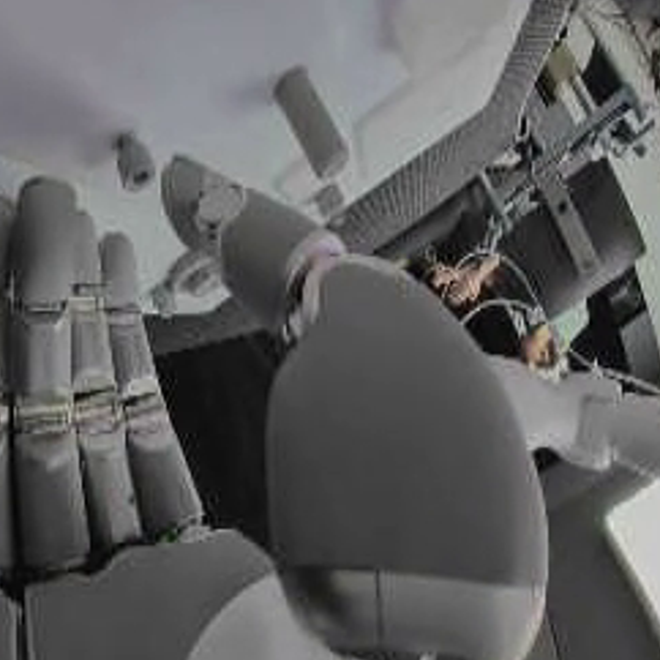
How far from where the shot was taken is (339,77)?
18.3 centimetres

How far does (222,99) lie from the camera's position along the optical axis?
13.6cm

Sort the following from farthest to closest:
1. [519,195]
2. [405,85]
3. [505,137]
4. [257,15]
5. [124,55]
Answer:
1. [519,195]
2. [505,137]
3. [405,85]
4. [257,15]
5. [124,55]

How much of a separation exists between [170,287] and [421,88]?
22.6 centimetres

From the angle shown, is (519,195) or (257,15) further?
(519,195)

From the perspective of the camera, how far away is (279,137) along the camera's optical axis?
0.635 ft

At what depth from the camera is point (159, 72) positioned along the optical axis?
0.335ft

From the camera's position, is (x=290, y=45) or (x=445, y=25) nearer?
(x=290, y=45)

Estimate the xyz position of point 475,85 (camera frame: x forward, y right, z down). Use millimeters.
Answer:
(307, 144, -172)

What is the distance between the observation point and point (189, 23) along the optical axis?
95mm

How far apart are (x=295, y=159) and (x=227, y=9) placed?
12.7 cm

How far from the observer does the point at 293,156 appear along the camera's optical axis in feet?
0.73

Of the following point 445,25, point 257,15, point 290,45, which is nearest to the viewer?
point 257,15

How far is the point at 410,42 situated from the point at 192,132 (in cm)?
13.3

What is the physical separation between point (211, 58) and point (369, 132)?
6.70 inches

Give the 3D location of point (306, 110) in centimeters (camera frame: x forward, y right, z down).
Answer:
(13.7, -0.6, -6.9)

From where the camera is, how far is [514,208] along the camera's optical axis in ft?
4.63

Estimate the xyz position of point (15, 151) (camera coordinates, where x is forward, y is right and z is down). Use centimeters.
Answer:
(8.1, -9.6, -4.7)

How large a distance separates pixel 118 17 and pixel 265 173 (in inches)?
5.62

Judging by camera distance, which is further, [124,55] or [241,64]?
[241,64]

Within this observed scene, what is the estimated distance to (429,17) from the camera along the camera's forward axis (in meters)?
0.18

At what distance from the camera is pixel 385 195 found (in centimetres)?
47.0

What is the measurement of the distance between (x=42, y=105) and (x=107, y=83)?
2.2 centimetres
